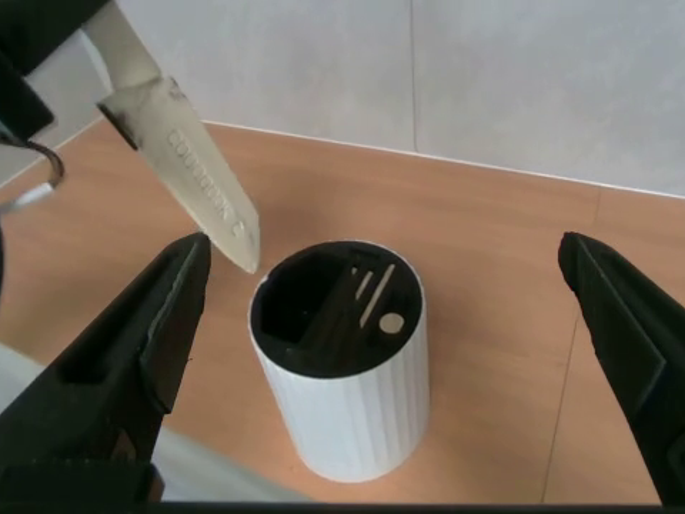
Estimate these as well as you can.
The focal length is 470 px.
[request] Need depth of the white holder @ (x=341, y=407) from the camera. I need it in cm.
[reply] 36.5 centimeters
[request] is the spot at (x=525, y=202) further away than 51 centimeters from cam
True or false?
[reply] True
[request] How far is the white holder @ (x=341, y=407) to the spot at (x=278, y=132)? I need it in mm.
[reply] 706 millimeters
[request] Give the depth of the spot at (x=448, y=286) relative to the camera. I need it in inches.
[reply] 25.6 inches
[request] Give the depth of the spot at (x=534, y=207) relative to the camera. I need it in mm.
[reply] 730 millimeters
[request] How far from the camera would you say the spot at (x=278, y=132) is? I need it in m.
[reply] 0.951 meters
